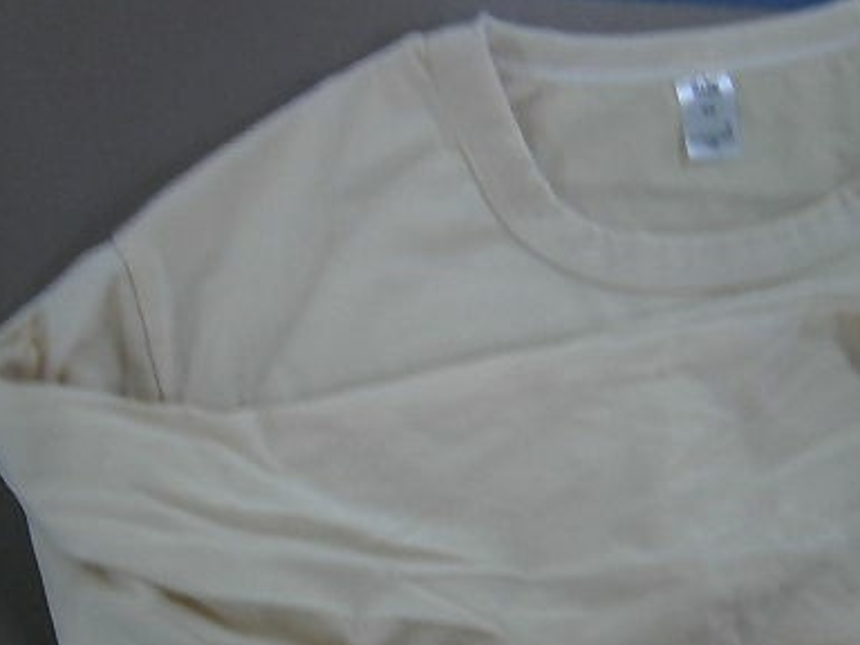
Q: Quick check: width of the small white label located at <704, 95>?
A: The physical width of the small white label located at <704, 95> comes out to 0.02 meters.
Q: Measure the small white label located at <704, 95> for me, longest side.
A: The real-world length of the small white label located at <704, 95> comes to approximately 0.03 meters.
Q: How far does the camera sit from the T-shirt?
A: The camera is separated from the T-shirt by 0.31 meters.
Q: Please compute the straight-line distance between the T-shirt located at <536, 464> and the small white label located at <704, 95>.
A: The segment joining the T-shirt located at <536, 464> and the small white label located at <704, 95> has a length of 0.15 meters.
